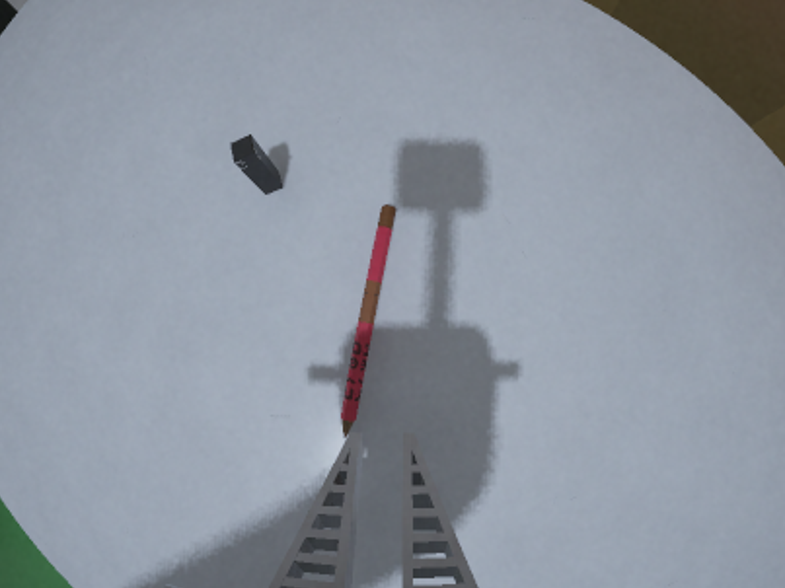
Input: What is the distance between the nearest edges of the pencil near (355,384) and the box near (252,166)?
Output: 71 millimetres
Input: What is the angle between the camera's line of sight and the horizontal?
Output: 84 degrees
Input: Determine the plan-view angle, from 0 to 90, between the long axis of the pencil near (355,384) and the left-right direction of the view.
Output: 79 degrees
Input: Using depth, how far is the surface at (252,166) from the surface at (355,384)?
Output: 144 millimetres
